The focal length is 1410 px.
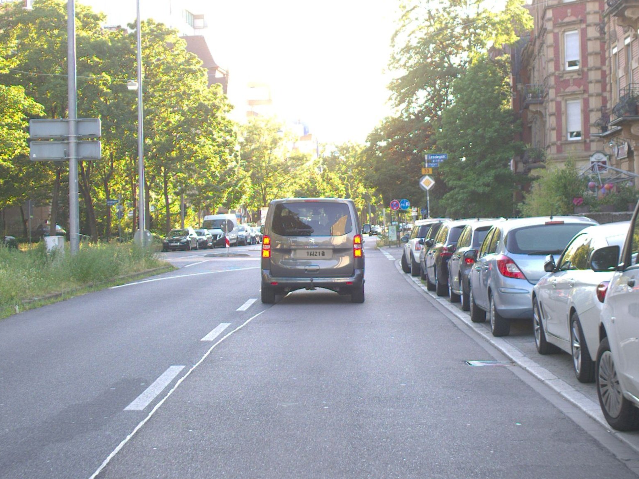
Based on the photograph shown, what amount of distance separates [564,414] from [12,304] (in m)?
13.1

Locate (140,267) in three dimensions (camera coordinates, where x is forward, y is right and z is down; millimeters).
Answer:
(36134, -4564, 715)

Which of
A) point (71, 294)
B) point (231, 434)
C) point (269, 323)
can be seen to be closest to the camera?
point (231, 434)

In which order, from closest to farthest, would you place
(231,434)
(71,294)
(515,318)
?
1. (231,434)
2. (515,318)
3. (71,294)

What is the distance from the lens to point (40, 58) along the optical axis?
262 feet

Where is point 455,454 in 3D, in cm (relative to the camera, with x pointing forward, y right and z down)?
(912, 88, 138)

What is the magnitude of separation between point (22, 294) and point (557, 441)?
49.0 feet

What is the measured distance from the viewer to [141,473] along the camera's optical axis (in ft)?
27.8

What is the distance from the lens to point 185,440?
971 cm

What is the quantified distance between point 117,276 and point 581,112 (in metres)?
44.6

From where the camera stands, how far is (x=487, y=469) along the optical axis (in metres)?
8.69

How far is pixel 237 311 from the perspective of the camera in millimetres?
23086

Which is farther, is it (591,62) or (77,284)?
(591,62)

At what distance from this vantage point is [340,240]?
2433 cm

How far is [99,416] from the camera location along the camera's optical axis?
10.8 metres

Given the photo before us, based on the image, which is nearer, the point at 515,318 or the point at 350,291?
the point at 515,318

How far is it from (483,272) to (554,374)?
6.29 metres

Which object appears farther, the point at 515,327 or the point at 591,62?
the point at 591,62

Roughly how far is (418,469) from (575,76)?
65.7 m

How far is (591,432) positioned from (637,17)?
39264mm

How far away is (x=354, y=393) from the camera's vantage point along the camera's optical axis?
12.3 metres

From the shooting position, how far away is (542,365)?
14636 mm

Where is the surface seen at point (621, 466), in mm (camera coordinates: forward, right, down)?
(8706, 1863, 1392)
